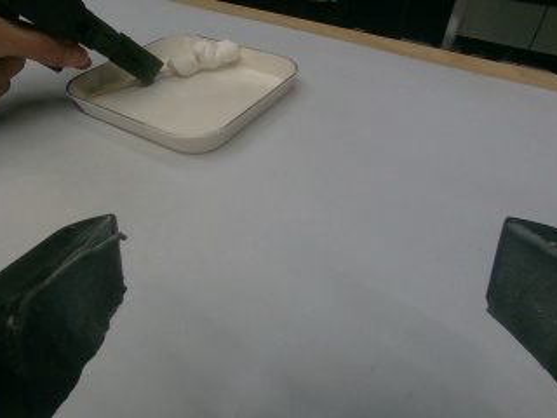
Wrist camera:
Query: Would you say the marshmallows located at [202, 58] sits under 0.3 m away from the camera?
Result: no
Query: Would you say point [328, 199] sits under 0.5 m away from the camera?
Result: yes
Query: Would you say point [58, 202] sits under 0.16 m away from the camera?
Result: no
